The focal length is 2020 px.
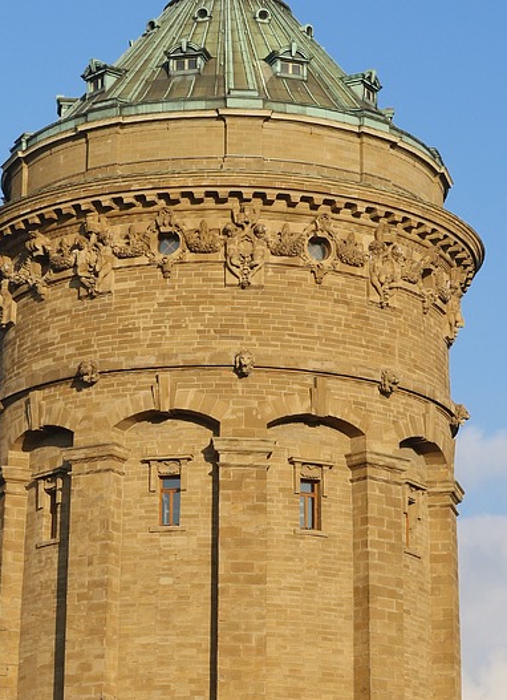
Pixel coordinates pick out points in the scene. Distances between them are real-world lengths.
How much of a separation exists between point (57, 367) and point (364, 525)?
30.8ft

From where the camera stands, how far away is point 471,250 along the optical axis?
5916 cm

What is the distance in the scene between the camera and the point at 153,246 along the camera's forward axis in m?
54.3

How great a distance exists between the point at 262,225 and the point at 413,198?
4.85 metres

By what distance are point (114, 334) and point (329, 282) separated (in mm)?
5951

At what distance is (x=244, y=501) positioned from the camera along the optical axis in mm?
51970

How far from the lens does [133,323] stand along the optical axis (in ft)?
177

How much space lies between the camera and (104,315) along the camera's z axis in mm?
54417

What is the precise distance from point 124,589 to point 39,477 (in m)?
4.71

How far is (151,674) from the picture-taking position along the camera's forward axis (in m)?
51.7

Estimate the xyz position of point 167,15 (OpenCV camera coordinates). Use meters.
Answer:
(-2.63, -10.23, 62.16)

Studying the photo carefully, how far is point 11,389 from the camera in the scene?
56589 mm

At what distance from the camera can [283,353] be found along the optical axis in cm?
5319

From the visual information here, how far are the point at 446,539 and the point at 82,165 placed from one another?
578 inches

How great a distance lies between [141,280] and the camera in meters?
54.3

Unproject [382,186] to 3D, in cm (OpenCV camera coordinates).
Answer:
(357, -450, 5599)

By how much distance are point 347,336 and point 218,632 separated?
8887 mm

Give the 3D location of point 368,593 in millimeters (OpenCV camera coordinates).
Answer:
(2991, 6326, 52501)
